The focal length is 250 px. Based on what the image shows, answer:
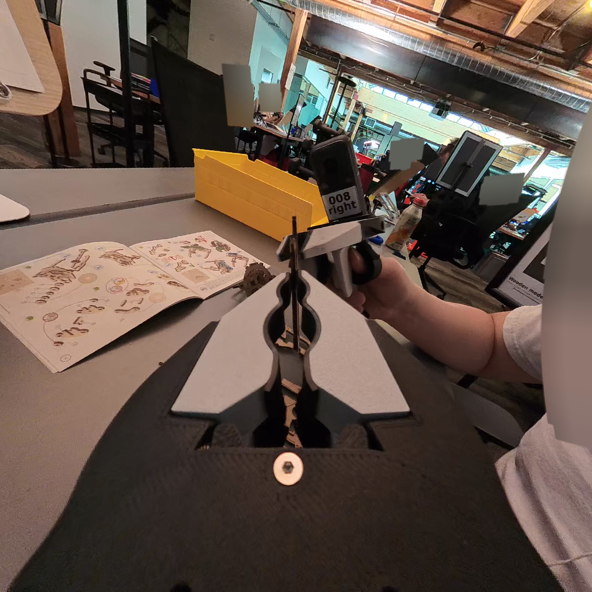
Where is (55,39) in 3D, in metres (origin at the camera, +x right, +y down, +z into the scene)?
(-1.832, -1.947, 1.888)

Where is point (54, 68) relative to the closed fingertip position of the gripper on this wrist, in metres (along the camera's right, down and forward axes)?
(-0.281, -0.250, 0.137)

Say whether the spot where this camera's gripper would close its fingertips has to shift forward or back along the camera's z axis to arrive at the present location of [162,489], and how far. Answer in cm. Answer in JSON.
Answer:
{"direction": "back", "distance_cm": 10.5}

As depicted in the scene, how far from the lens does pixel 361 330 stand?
90 mm

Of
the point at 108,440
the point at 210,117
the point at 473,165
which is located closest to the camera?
the point at 108,440

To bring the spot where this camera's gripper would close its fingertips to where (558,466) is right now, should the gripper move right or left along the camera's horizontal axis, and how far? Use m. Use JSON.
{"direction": "right", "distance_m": 0.237}

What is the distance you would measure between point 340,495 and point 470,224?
2.320 meters

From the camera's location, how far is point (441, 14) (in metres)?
4.013

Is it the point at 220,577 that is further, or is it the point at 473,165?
the point at 473,165

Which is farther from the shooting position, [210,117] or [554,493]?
[210,117]

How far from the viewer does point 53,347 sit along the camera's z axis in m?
0.200

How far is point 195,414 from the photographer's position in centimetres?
6.4

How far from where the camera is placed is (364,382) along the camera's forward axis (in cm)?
7.2

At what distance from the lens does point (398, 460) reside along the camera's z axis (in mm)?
52

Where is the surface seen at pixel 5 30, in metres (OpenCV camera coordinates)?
(-0.291, -0.266, 0.249)

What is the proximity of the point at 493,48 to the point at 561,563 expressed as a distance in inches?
256.77

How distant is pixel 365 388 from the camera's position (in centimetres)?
7.0

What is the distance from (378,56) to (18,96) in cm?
662.7

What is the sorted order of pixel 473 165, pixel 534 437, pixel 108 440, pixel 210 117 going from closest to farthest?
pixel 108 440 → pixel 534 437 → pixel 210 117 → pixel 473 165

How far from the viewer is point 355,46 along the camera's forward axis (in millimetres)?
4842

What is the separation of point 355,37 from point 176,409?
22.900 ft

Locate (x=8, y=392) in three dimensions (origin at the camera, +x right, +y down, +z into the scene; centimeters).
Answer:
(-19.6, 6.5, 16.9)

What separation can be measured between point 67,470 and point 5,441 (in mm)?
42

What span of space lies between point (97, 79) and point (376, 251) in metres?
5.122

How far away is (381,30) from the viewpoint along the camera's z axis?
4.335 metres

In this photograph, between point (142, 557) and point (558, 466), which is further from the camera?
point (558, 466)

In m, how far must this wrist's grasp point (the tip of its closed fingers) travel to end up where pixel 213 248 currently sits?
0.307
